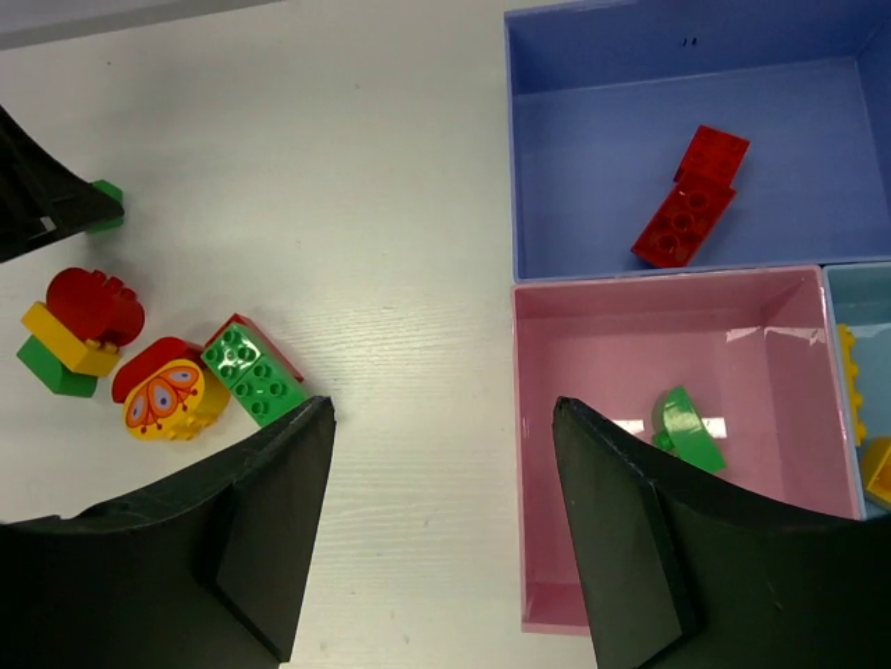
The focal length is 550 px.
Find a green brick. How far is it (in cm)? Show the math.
Location: (267, 390)
Edges: (247, 410), (289, 373)
Size in the image = √((289 − 247)² + (410 − 373)²) = 56 px
Real size ≈ 3.3 cm
Depth = focal length × real size / size in the image = 550 × 3.3 / 56 = 32.4 cm
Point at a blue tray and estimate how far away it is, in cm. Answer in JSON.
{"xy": [617, 82], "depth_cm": 36.9}
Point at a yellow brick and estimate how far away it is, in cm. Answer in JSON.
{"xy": [88, 358], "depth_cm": 37.7}
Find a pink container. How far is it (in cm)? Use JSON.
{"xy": [738, 337], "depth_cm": 32.2}
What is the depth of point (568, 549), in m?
0.316
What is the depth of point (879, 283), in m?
0.275
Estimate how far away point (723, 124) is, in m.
0.351
